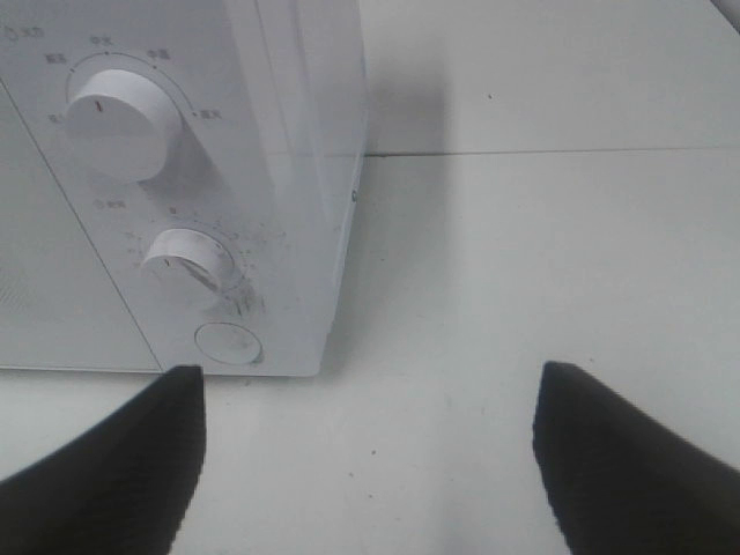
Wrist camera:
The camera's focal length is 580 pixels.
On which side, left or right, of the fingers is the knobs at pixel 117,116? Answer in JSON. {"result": "left"}
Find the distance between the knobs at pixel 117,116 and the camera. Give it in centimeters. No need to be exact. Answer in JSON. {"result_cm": 20}
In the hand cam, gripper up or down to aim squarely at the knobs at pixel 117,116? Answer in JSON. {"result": "up"}
